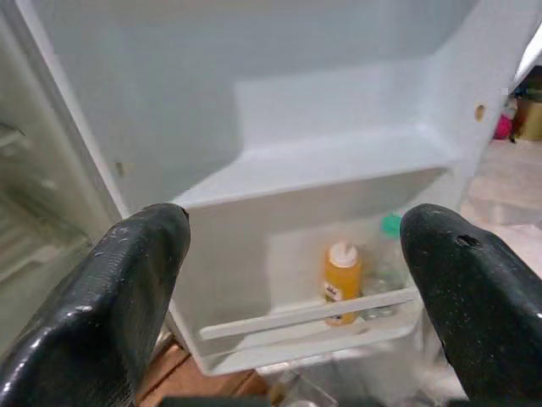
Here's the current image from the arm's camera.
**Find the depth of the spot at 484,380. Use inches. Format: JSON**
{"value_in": 2.7}

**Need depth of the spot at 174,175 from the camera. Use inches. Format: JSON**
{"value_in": 14.7}

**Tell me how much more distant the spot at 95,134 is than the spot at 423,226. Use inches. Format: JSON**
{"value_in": 7.0}

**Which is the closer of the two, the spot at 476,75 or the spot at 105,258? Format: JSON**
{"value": "spot at 105,258"}

